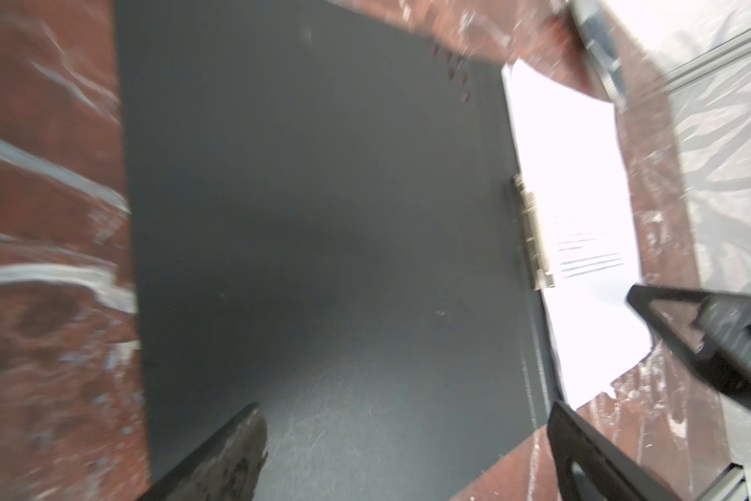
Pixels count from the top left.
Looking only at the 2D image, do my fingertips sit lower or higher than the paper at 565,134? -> lower
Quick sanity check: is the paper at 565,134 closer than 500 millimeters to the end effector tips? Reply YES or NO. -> YES
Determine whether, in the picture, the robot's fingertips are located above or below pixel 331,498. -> above
